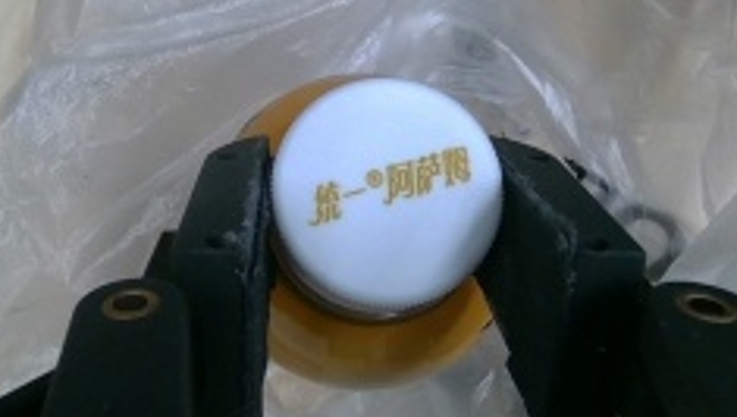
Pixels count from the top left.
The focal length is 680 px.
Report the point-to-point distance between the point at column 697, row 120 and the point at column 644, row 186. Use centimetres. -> 4.5
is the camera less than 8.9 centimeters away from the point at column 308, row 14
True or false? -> false
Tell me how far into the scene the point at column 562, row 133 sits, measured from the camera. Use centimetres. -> 22.4
